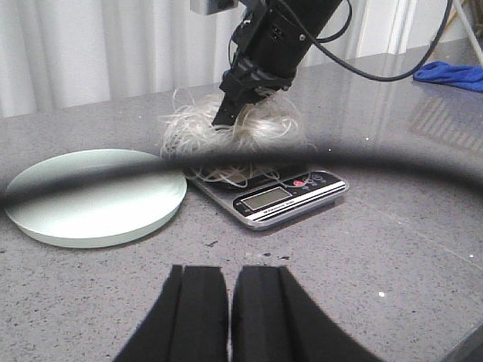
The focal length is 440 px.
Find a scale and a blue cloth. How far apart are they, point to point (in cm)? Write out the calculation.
Scale: pixel (270, 202), depth ≈ 45.9 cm
Blue cloth: pixel (439, 72), depth ≈ 95.9 cm
Difference in the image plane ≈ 49.2 cm
Depth difference = 95.9 - 45.9 = 50.0 cm
Distance = √(difference in the image plane² + depth difference²) = √(49.2² + 50.0²) = 70.1 cm
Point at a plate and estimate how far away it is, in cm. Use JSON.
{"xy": [112, 212], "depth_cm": 45.8}
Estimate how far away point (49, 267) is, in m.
0.39
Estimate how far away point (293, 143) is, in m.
0.51
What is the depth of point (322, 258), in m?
0.41
